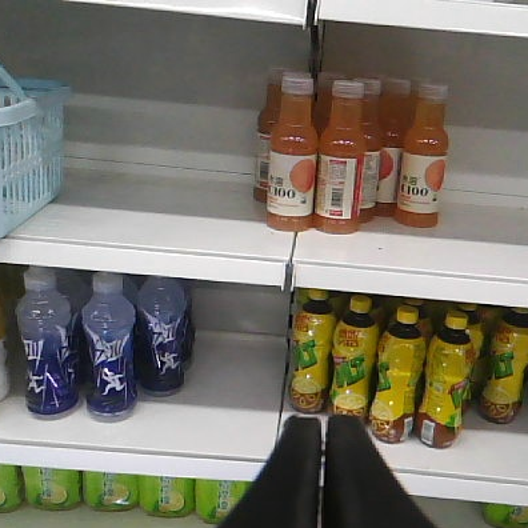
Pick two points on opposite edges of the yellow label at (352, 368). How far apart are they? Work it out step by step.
True span ≈ 5.4 cm
Endpoints: (334, 366), (371, 371)
Apparent span = √((371 - 334)² + (371 - 366)²) = 37 px
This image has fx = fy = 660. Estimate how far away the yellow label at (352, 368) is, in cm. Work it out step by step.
Distance from the camera = focal length × true span / apparent span = 660 × 5.4 / 37 = 96.3 cm
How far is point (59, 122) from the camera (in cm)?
87.6
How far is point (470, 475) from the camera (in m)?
0.915
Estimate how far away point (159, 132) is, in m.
1.071
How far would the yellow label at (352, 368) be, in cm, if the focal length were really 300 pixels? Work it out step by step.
Distance from the camera = focal length × true span / apparent span = 300 × 5.4 / 37 = 43.8 cm
